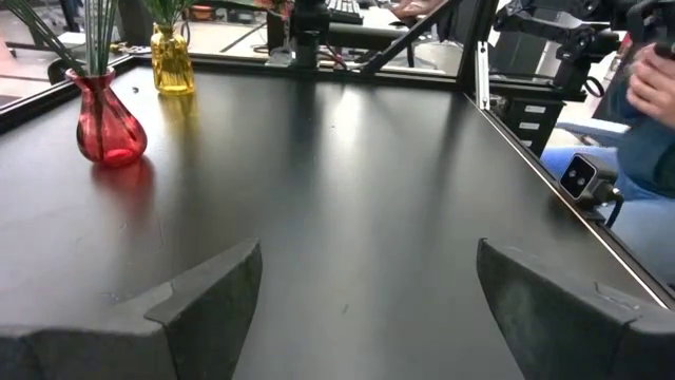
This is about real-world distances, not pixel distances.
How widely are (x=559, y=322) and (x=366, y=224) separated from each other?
0.27m

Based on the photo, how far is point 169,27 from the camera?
1.799 feet

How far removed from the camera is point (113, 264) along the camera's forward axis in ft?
0.89

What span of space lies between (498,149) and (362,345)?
400 mm

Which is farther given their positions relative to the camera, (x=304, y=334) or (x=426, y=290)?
(x=426, y=290)

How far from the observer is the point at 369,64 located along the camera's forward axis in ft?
2.42

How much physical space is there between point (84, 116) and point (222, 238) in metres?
0.21

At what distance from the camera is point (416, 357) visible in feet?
0.75

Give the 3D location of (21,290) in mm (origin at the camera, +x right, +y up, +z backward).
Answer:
(-231, -71, -245)

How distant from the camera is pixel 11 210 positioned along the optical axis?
12.40 inches

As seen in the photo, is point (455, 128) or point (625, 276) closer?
point (625, 276)

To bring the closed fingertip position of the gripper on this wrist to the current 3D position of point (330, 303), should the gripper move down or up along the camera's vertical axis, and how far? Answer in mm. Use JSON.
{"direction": "down", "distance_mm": 65}

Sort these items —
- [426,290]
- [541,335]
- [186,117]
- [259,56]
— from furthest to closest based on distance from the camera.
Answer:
1. [259,56]
2. [186,117]
3. [426,290]
4. [541,335]

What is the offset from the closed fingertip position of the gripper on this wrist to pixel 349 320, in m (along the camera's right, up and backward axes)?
(-0.004, -0.074, -0.139)

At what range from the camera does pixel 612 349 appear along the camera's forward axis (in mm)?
60

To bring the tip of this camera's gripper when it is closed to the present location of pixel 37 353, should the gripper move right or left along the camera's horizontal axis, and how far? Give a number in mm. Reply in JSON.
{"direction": "left", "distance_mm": 42}

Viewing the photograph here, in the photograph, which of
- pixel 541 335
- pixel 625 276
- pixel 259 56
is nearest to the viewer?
pixel 541 335

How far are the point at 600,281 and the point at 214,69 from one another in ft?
2.47

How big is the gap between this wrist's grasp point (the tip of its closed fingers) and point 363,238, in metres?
0.22

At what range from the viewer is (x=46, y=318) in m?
0.23

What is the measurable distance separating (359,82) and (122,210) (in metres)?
0.54

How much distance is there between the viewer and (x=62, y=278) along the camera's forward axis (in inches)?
10.11

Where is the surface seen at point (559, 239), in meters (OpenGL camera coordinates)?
(0.225, -0.047, -0.348)

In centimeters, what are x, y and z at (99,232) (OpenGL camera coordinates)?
(-21.4, -3.5, -30.1)

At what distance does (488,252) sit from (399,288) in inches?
7.39

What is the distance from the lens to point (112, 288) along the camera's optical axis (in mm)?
253

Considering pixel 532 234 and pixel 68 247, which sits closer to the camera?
pixel 68 247
